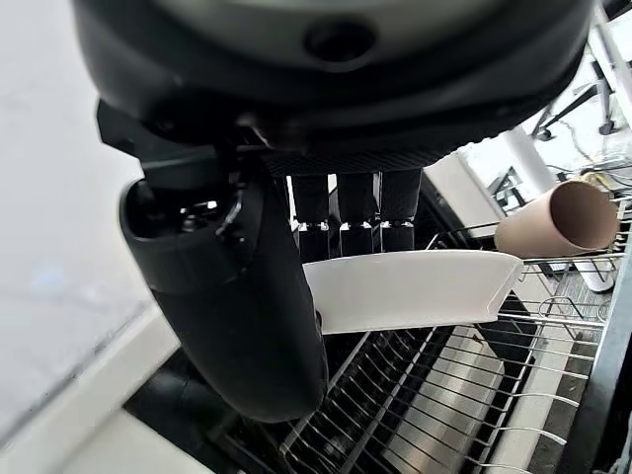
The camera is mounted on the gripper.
What's the depth of the spot at x=289, y=413 in this frame?
a) 8.4 cm
b) 4.7 cm

a)

Checking: how far is the spot at x=345, y=370 from the spot at x=65, y=452?
a) 30.3 cm
b) 13.8 cm
c) 6.3 cm
d) 66.2 cm

a)

which one closer to camera, the spot at x=320, y=313 or the spot at x=287, y=318?
a) the spot at x=287, y=318
b) the spot at x=320, y=313

a)

What is the depth value of the spot at x=135, y=187?
a) 18.8 cm
b) 10.2 cm
c) 5.6 cm
d) 34.6 cm

c)

Can you tell how far the spot at x=235, y=362 is from the camera?
a) 3.4 cm
b) 6.8 cm
c) 1.7 cm

b)

If I'm looking through this camera, how far away is the spot at x=65, y=452?
a) 24.6 cm
b) 11.3 cm

a)

Give the depth of the spot at x=345, y=370 relative to the camera.
a) 26.4 cm
b) 10.7 cm
c) 16.8 cm
d) 41.5 cm

d)

